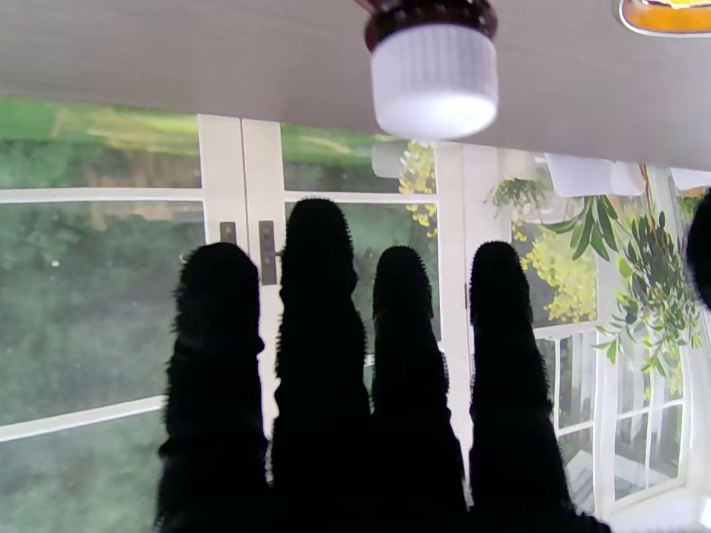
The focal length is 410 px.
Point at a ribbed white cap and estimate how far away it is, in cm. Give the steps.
Position in the image: (434, 82)
Edges: (373, 85), (497, 79)
Span in the image = sqrt((497 - 373)^2 + (85 - 79)^2) = 124 px
True span: about 2.8 cm
Depth = focal length * true span / span in the image = 410 * 2.8 / 124 = 9.3 cm
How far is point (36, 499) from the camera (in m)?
0.379
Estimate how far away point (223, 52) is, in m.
0.314
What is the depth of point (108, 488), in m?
0.406
